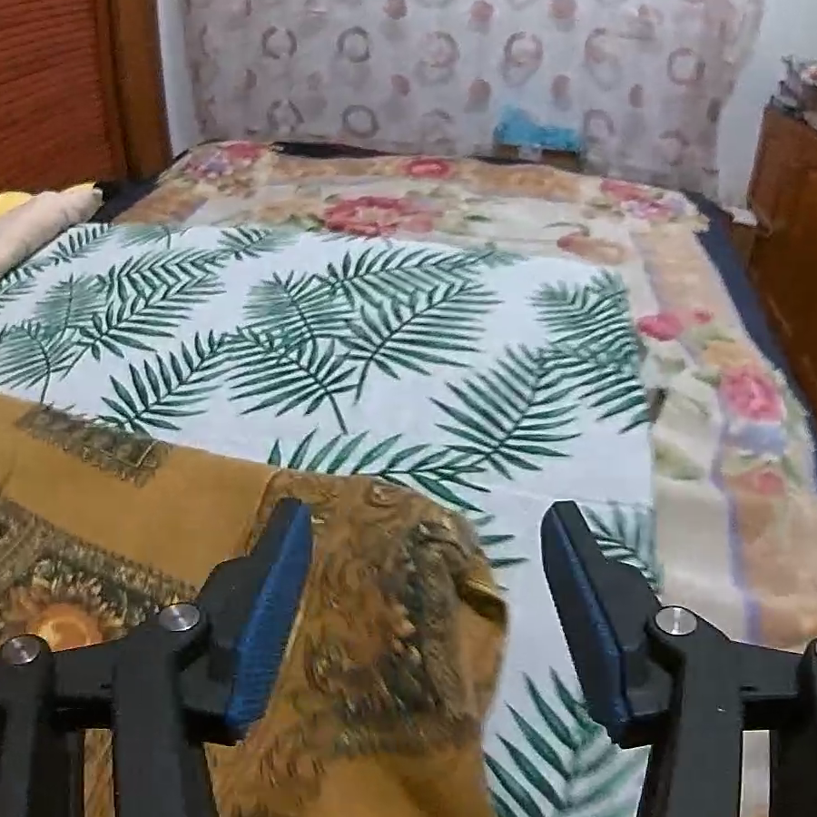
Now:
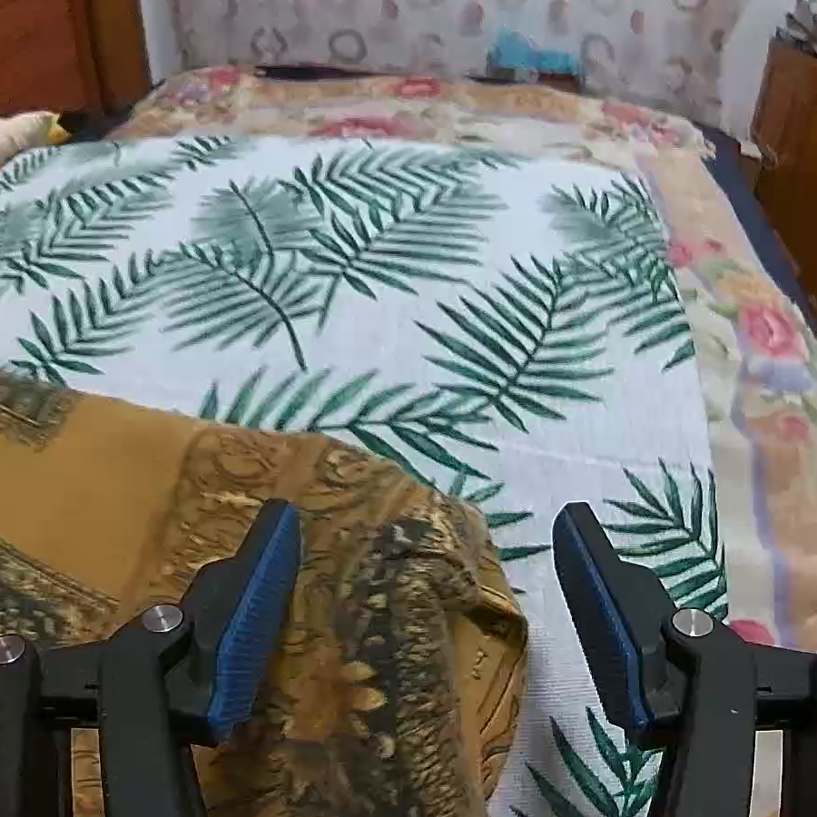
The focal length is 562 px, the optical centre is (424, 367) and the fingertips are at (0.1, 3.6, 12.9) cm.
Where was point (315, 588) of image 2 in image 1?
[365, 567]
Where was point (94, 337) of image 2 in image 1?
[171, 401]
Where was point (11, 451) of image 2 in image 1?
[114, 486]
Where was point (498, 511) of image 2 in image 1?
[488, 534]
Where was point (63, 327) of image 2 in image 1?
[142, 391]
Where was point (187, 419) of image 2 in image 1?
[261, 465]
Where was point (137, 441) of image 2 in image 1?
[225, 480]
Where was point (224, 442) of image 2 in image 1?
[295, 481]
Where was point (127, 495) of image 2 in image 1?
[219, 518]
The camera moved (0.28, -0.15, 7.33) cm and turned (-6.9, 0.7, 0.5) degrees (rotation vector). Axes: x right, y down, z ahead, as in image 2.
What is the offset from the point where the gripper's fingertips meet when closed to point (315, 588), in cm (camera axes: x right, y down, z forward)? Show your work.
Same point in image 1: (365, 567)
Lens distortion: significant, but it mostly cancels in the depth
Corrected for the turn = (365, 567) rotated by (6.9, -0.7, -0.5) degrees = (362, 494)
Shift in y = 494 - 588 = -94 px
Pixels from centre = 494 - 367 = 127 px
Depth = (focal length * move down - pixels from centre * move ahead) / shift = (562 * (-0.15) - 127 * 7.33) / (-94) = (-84.3 - 930.91) / (-94) = -1015.21 / (-94) = 10.8 cm
Right of the camera: about -2.3 cm
Down from the camera: about 4.6 cm
From the fingertips = (right, down, depth) - fingertips = (-2.3, 4.6, 10.8) - (0.1, 3.6, 12.9) = (-2.4, 1.0, -2.1) cm
Is that point where the fingertips would close? maybe
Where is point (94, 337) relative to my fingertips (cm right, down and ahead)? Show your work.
Same point in image 1: (171, 401)
Lens distortion: too large to triangulate
Depth by eye: about 23.2 cm
Right of the camera: about -15.6 cm
Down from the camera: about -1.4 cm
From the fingertips = (right, down, depth) - fingertips = (-15.6, -1.4, 23.2) - (0.1, 3.6, 12.9) = (-15.7, -5.0, 10.3) cm
Is that point where the fingertips would close? no
